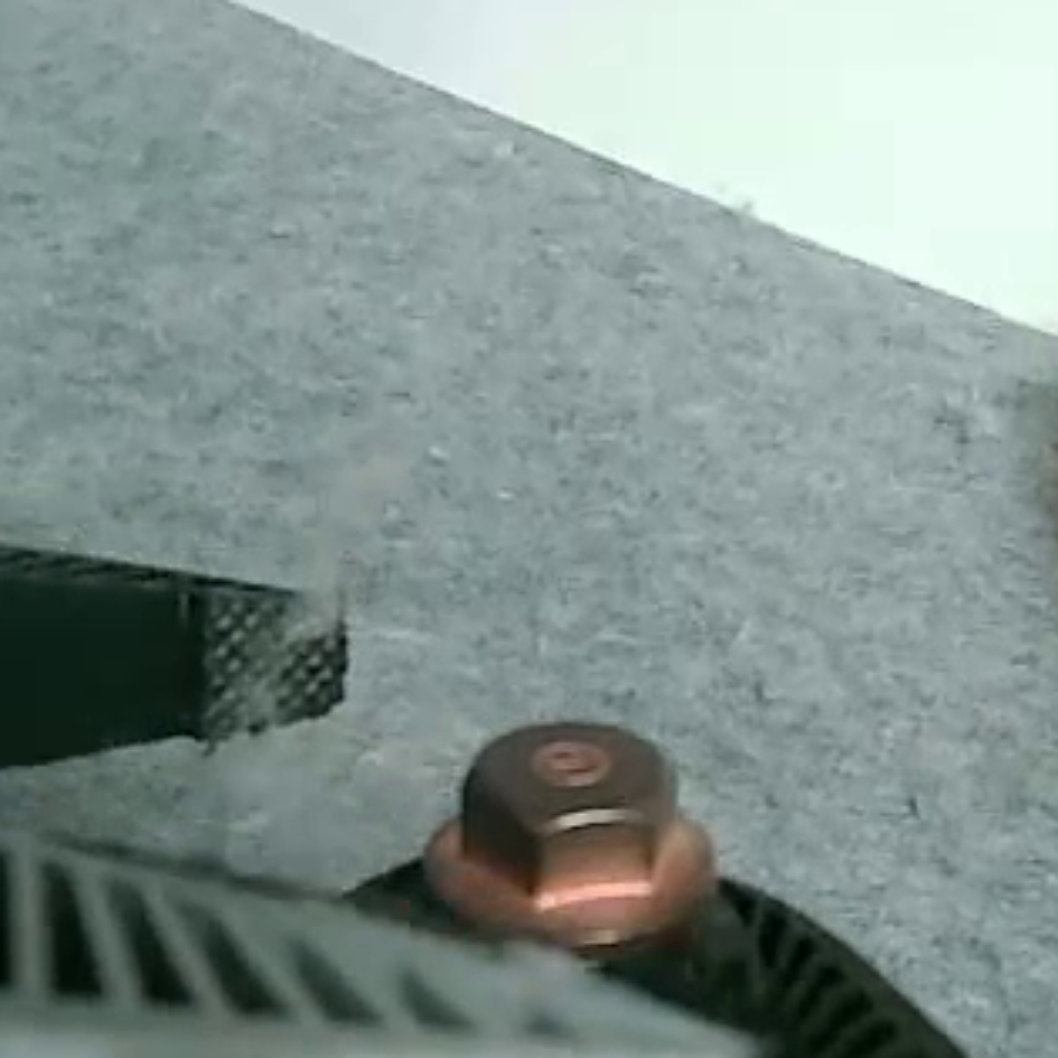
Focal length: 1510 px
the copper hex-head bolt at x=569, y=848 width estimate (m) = 0.020
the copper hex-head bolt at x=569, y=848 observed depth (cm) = 10.3
